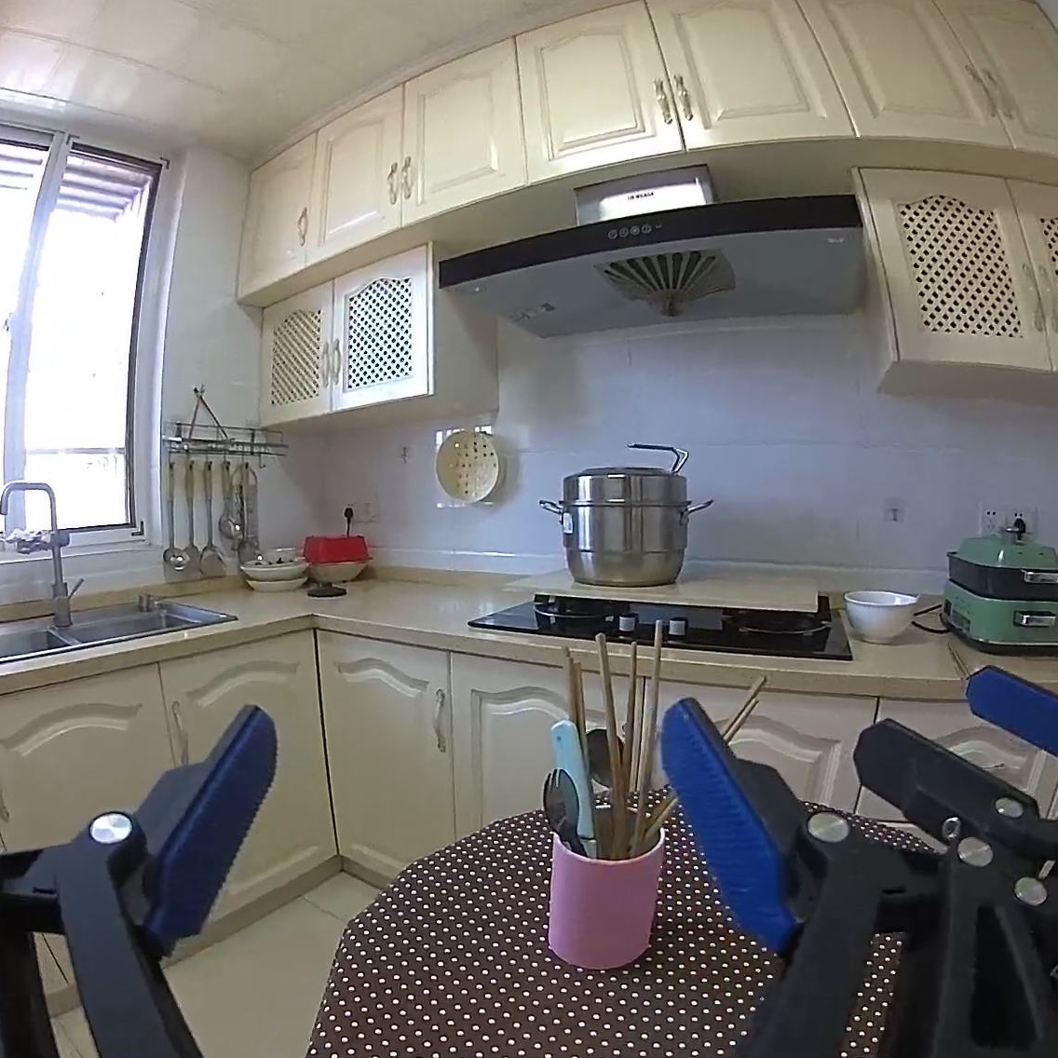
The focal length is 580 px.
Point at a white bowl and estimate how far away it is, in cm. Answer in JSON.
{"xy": [880, 615], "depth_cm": 82.2}
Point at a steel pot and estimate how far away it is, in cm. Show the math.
Location: (624, 526)
Opposite edges: (564, 554), (688, 498)
Size in the image = √((688 - 564)² + (554 - 498)²) = 136 px
True size ≈ 29.1 cm
Distance from the camera = focal length · true size / size in the image = 580 · 29.1 / 136 = 124.1 cm
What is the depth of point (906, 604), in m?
0.802
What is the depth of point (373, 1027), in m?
0.287
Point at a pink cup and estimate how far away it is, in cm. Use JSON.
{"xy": [604, 900], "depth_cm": 33.3}
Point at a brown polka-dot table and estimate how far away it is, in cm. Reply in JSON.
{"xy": [461, 1034], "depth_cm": 28.4}
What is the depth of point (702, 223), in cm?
83.6
